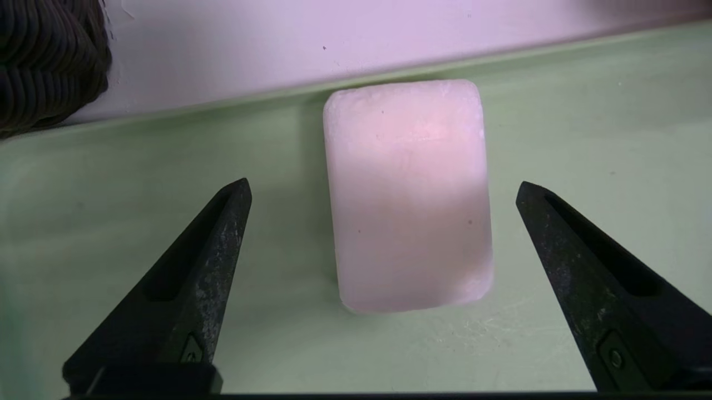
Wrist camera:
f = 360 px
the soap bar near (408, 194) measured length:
9cm
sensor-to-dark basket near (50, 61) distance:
11cm
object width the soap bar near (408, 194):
6cm
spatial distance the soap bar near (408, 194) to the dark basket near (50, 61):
12cm
